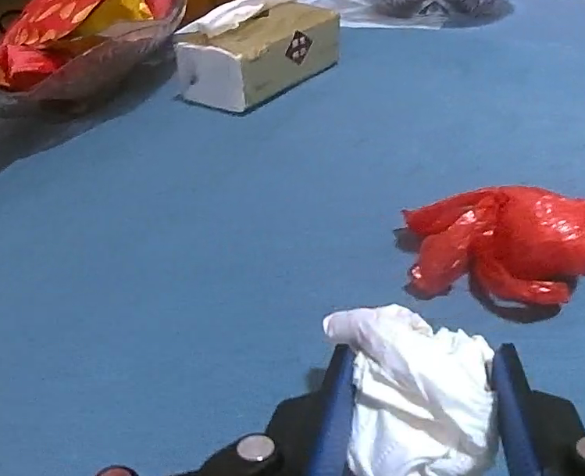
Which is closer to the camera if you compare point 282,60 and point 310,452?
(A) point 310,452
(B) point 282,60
(A)
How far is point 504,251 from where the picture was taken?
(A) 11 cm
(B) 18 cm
(B)
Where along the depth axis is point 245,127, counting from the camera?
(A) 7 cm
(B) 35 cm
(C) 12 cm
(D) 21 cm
(B)
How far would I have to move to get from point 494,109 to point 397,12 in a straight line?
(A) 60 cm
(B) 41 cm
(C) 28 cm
(C)
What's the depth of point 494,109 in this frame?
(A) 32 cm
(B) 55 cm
(A)
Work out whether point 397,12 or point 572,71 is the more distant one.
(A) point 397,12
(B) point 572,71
(A)
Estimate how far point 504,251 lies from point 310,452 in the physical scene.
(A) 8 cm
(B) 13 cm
(B)
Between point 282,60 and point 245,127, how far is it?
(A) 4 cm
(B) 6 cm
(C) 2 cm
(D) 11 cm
(B)
